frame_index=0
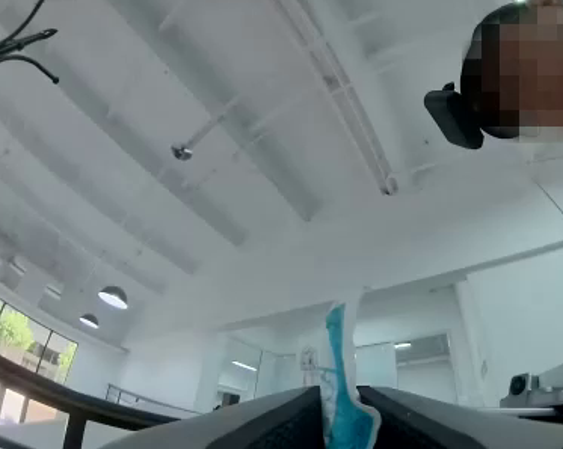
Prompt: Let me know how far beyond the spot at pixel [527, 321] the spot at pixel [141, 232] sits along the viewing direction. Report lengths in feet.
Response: 14.0

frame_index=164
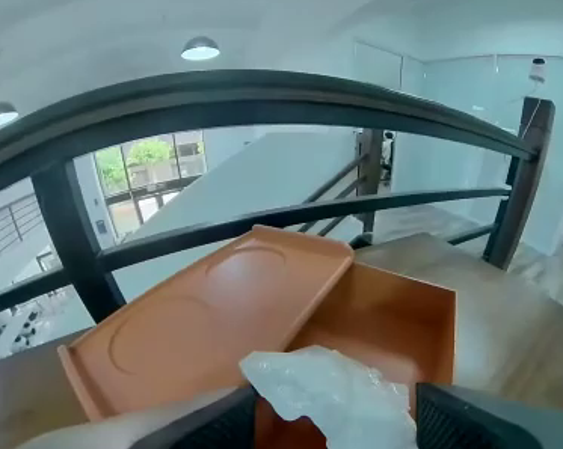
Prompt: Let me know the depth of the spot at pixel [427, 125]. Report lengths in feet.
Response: 1.5

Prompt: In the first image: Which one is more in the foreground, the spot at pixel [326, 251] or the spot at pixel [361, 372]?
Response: spot at pixel [326, 251]

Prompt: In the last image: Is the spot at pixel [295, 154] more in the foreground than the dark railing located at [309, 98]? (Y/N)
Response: N

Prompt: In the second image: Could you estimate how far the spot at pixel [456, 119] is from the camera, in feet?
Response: 1.5

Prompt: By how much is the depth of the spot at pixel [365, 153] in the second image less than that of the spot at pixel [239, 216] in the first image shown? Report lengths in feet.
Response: 7.5

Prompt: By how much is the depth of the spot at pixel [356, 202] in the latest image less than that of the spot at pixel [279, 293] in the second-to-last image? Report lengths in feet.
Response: 8.9

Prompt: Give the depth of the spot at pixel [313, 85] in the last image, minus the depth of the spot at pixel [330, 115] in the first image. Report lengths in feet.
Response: -8.6

